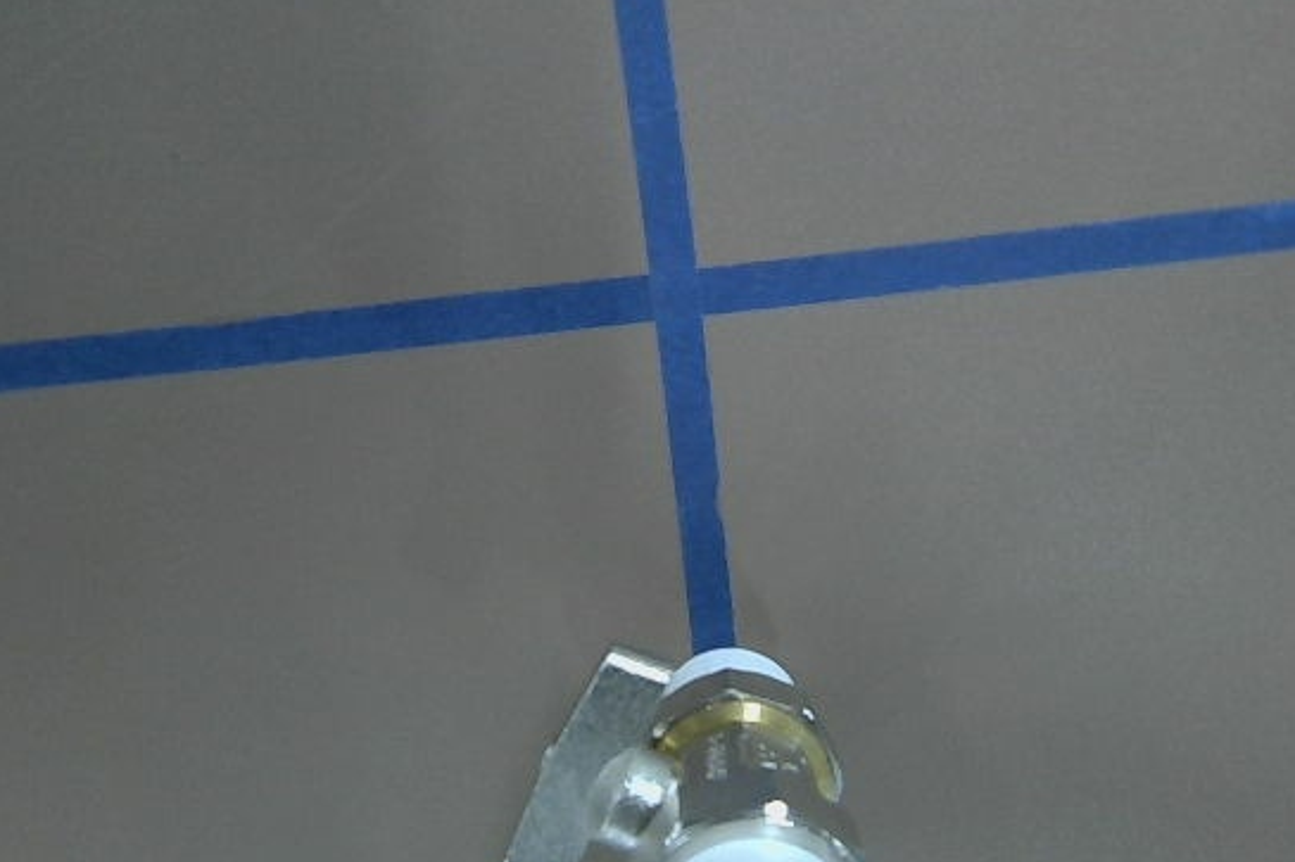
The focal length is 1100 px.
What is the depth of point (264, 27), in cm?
21.9
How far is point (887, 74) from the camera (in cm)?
22.1
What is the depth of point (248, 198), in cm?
22.7
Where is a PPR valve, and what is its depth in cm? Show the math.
Position in the image: (699, 768)
Opposite edges: (514, 841), (856, 841)
Size in pixels = 856 - 514 = 342 px
Physical size ~ 6.4 cm
Distance = focal length * physical size / size in pixels = 1100 * 6.4 / 342 = 20.6 cm
